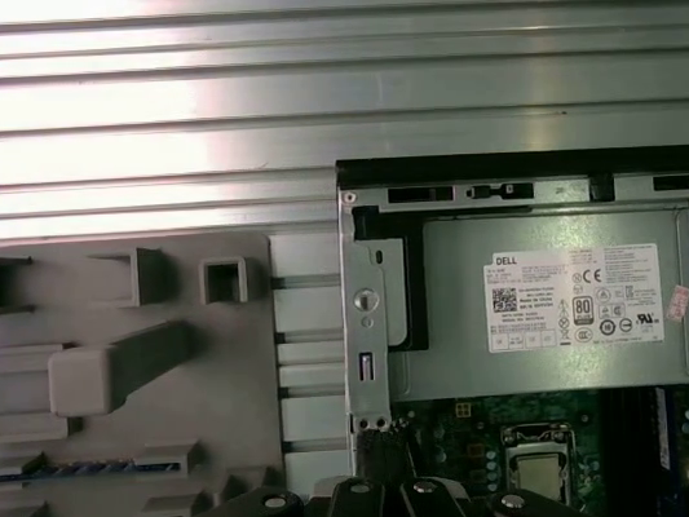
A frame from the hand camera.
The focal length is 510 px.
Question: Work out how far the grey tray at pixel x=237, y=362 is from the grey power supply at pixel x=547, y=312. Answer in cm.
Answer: 22.8 cm.

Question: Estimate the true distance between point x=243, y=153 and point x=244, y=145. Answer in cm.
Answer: 0.6 cm.

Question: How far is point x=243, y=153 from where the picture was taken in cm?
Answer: 37.6 cm.

